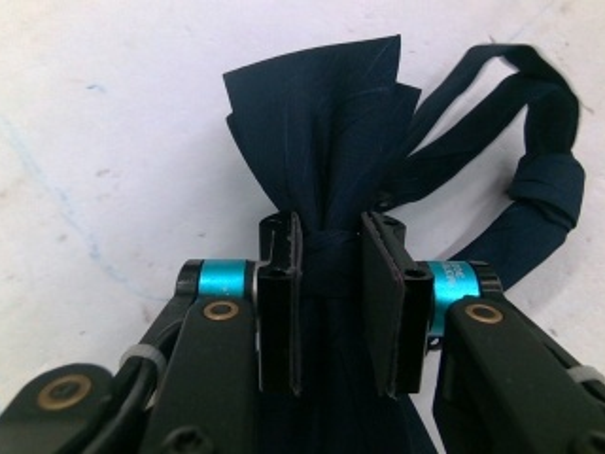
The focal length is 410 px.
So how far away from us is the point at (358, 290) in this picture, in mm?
94 mm
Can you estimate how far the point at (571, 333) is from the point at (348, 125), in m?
0.097 m
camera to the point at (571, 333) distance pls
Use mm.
128 mm
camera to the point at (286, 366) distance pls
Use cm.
7.7 cm
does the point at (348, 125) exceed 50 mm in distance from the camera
Yes
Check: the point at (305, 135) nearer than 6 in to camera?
Yes
